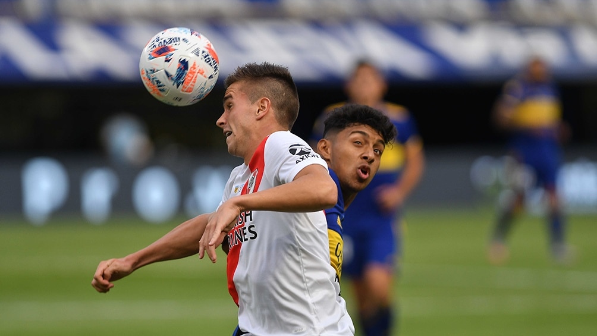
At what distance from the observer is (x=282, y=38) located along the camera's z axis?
51.2 meters

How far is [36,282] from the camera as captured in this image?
27156 millimetres

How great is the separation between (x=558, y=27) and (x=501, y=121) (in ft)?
76.2

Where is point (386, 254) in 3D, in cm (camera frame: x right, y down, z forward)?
(76, 75, 1694)

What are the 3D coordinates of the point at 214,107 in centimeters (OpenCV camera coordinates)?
(-246, -179, 5744)

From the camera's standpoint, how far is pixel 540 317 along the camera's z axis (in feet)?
68.9

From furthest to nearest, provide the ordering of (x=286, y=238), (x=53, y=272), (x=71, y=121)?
(x=71, y=121), (x=53, y=272), (x=286, y=238)

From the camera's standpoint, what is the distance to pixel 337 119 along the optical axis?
10.0 metres

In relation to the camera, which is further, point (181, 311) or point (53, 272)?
point (53, 272)

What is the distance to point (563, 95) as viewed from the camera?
63.0 metres

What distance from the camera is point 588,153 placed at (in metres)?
50.7

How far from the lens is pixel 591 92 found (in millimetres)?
63094

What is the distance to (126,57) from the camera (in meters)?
49.1

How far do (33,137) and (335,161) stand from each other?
1834 inches

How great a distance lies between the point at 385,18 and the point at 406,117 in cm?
3456

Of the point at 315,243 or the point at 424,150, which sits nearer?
the point at 315,243

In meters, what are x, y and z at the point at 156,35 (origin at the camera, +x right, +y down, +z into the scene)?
(-0.73, -0.68, 10.06)

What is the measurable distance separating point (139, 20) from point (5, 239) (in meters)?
13.9

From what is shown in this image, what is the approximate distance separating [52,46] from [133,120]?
7598 millimetres

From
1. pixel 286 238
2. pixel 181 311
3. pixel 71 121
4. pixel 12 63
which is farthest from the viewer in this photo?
pixel 71 121

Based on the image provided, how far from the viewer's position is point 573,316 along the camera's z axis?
834 inches

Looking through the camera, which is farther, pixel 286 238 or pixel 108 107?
pixel 108 107

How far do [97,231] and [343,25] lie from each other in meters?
14.6
